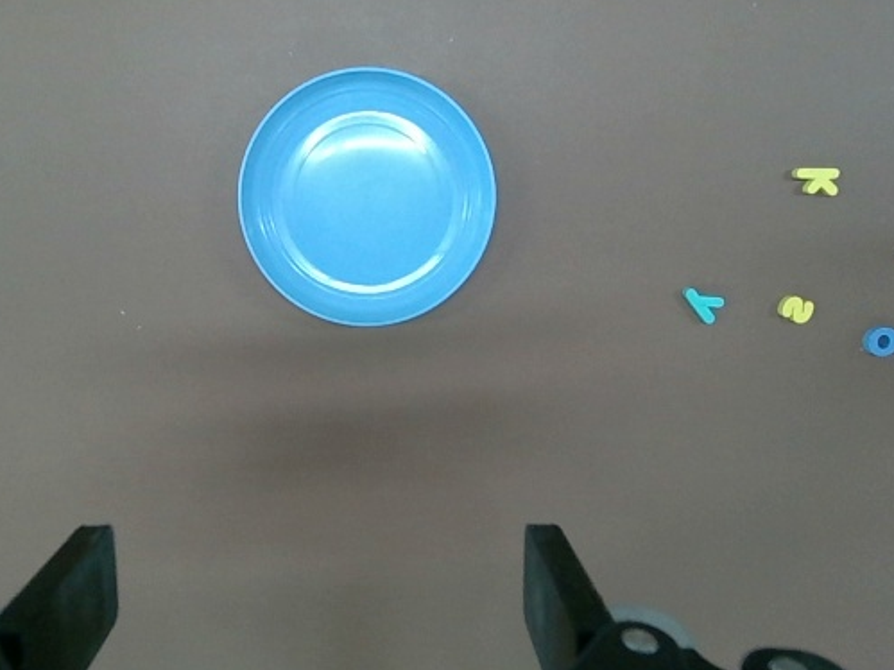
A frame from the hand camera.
**Question:** Looking at the picture, what's the actual width of the blue plate at 366,171 in centimeters? Digits only.
**Answer:** 19.7

**Question:** Tell me the distance between the camera and the blue plate at 366,171. I need it in centimeters. Digits only.
**Answer:** 54.6

